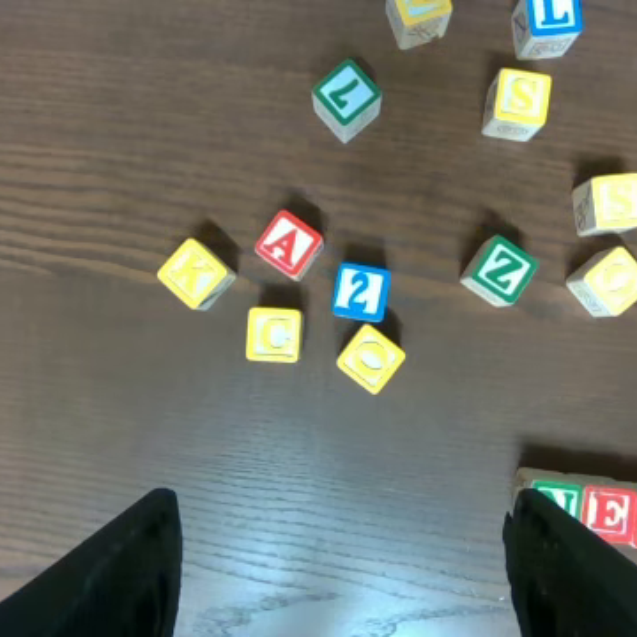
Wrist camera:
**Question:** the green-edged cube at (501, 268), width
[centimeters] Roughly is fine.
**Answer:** 3cm

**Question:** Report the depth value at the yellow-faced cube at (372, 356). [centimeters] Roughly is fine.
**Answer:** 33cm

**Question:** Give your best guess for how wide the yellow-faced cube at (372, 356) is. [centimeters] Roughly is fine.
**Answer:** 3cm

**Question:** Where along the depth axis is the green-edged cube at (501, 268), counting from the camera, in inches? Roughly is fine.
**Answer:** 13in

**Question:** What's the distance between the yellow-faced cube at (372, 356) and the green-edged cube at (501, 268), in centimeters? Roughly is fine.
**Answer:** 9cm

